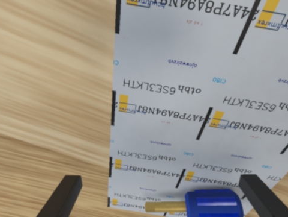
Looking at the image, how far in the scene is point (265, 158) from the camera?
0.136 meters

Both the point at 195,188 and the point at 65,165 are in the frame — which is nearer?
the point at 195,188

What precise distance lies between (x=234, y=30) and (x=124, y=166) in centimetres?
13.3

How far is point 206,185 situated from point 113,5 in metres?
0.167

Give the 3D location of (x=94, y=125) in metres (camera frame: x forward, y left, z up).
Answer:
(0.153, 0.044, -0.015)

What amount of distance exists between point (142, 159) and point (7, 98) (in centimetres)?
12.5

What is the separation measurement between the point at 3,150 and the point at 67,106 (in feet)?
0.347

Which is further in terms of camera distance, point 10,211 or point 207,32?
point 10,211

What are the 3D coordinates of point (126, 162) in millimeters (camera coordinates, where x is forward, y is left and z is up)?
(154, 15, -48)

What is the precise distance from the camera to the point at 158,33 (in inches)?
3.66

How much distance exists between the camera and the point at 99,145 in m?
0.166

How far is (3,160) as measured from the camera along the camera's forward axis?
0.194 meters

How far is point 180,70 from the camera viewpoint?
0.338 ft

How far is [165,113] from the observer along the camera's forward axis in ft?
0.398

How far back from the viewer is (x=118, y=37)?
96 millimetres

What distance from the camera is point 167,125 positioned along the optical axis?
127mm
